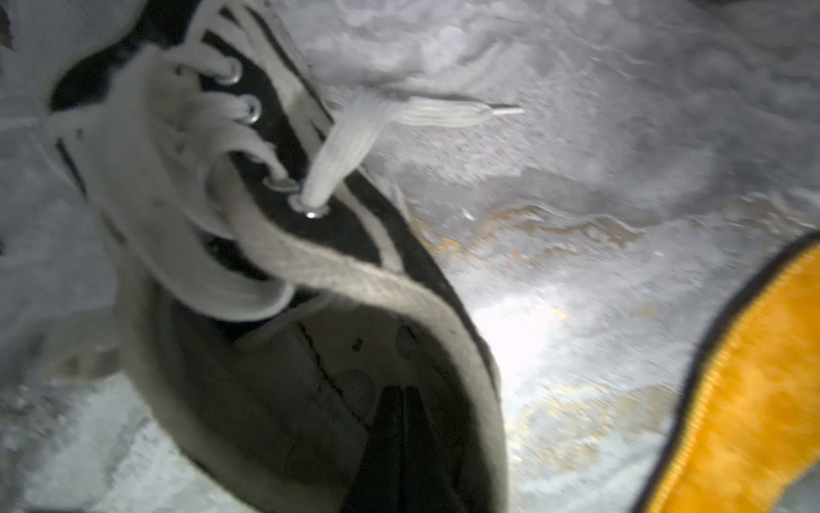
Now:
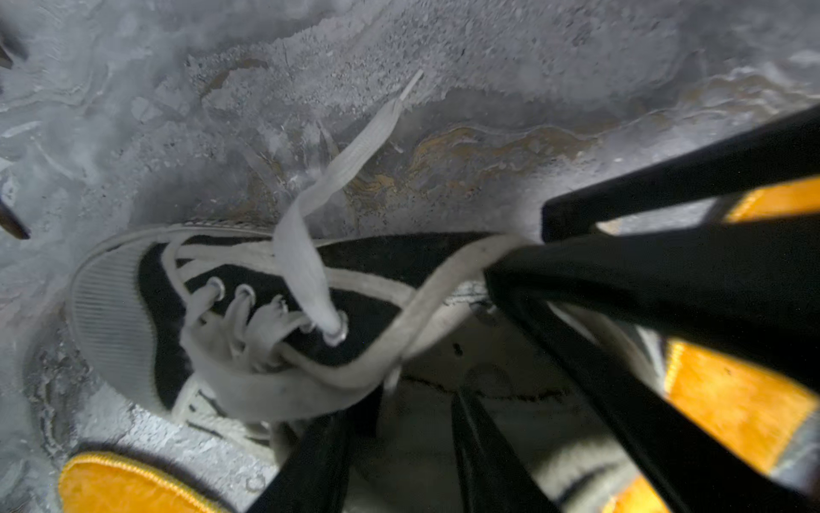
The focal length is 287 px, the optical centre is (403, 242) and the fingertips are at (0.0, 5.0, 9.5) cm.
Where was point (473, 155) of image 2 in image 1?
[537, 232]
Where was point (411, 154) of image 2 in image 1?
[480, 223]
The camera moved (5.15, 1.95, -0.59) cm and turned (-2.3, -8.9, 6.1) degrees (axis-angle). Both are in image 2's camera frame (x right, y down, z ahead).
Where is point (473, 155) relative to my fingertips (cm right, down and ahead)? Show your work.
In image 1: (537, 232)
Lens distortion: small
Corrected for the turn = (537, 232) rotated by (2.3, 8.9, -6.1) degrees = (594, 201)
Parallax in x = 594 - 473 = 121 px
Pixels from centre = 594 - 403 = 191 px
Depth = (focal length · move right - pixels from centre · move ahead) / parallax = (287 · 5.15 - 191 · (-0.59)) / 121 = (1478.05 - (-112.69)) / 121 = 1590.74 / 121 = 13.1 cm
Right of the camera ≈ 3.2 cm
Down from the camera ≈ -3.7 cm
From the fingertips = (right, down, depth) - fingertips = (3.2, -3.7, 13.1) - (0.0, 5.0, 9.5) = (3.2, -8.7, 3.6) cm
Would the fingertips close on that exact spot? no
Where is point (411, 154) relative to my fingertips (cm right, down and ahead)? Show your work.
In image 1: (480, 223)
Lens distortion: small
Corrected for the turn = (480, 223) rotated by (2.3, 8.9, -6.1) degrees = (527, 199)
Parallax in x = 527 - 411 = 116 px
Pixels from centre = 527 - 403 = 124 px
Depth = (focal length · move right - pixels from centre · move ahead) / parallax = (287 · 5.15 - 124 · (-0.59)) / 116 = (1478.05 - (-73.16)) / 116 = 1551.21 / 116 = 13.4 cm
Right of the camera ≈ 0.4 cm
Down from the camera ≈ -3.8 cm
From the fingertips = (right, down, depth) - fingertips = (0.4, -3.8, 13.4) - (0.0, 5.0, 9.5) = (0.4, -8.8, 3.9) cm
Would the fingertips close on that exact spot? no
